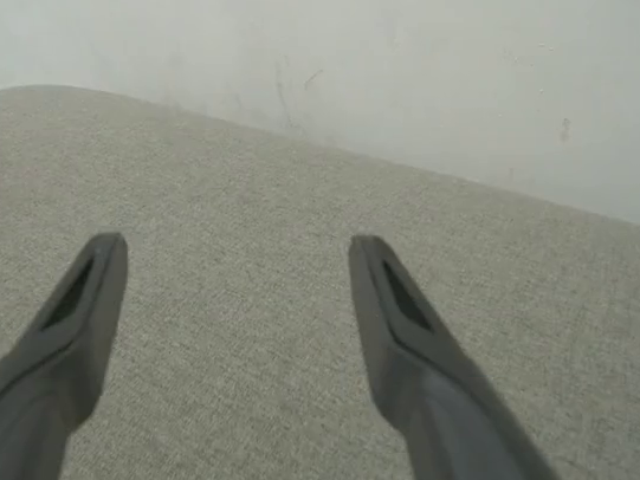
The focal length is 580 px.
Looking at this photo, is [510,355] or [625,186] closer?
[510,355]

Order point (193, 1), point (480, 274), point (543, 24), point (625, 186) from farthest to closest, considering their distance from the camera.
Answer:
point (193, 1) → point (625, 186) → point (543, 24) → point (480, 274)

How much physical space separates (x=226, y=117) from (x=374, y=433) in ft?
1.61

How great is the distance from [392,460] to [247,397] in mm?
57

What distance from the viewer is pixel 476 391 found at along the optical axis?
3.24 inches

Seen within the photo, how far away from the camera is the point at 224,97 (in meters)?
0.63

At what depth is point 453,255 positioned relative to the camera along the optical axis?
12.51 inches

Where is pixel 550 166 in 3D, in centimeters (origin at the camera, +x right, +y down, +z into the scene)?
(18.5, -6.1, 50.0)

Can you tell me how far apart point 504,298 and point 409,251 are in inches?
2.04

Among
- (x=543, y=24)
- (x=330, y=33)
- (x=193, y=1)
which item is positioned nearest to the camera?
(x=543, y=24)

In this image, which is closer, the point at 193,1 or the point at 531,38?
the point at 531,38

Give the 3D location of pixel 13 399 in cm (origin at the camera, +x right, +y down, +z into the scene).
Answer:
(-3.8, 2.0, 7.0)

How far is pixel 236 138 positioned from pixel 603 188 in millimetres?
292

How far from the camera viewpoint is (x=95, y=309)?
0.281ft

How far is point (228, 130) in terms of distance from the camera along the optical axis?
46.6 cm

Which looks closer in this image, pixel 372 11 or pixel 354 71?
pixel 372 11

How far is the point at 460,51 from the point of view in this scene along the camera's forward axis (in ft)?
1.57

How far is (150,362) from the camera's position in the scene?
243 millimetres

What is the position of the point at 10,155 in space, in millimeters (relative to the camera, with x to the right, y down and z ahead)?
(-231, -62, 406)

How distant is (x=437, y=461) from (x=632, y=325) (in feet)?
0.78

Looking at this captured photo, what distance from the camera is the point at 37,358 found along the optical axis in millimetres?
76

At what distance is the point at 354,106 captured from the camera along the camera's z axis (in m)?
0.56

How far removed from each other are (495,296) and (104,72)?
0.60m
